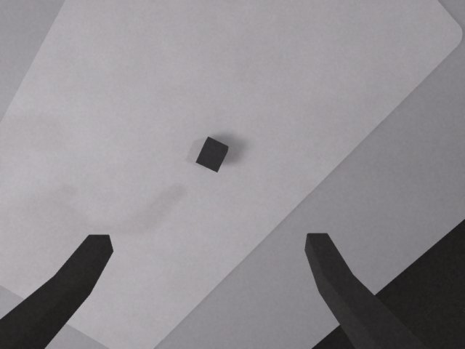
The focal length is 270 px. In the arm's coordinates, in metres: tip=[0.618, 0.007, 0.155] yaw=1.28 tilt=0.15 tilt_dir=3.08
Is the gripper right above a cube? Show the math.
Cube: pixel (212, 154)
Going straight down, the gripper lands at: (225, 158)
Gap right in the picture ≈ -0.009 m
Gap up in the picture ≈ 0.009 m
Picture right, in the arm's axes = (cos(yaw), sin(yaw)) = (cos(1.28), sin(1.28)) = (0.287, 0.958)
Picture up, in the arm's axes = (-sin(yaw), cos(yaw)) = (-0.958, 0.287)
Move = gap right × picture right + gap up × picture up = -0.009 × (0.287, 0.958) + 0.009 × (-0.958, 0.287) = (-0.011, -0.006) m
Goal = tip + move = (0.618, 0.007) + (-0.011, -0.006) = (0.607, 0.001) m
Length of the move = √((-0.011)² + (-0.006)²) = 0.013 m
Lined up (within 0.02 m)? 0.013 < 0.02, so yes
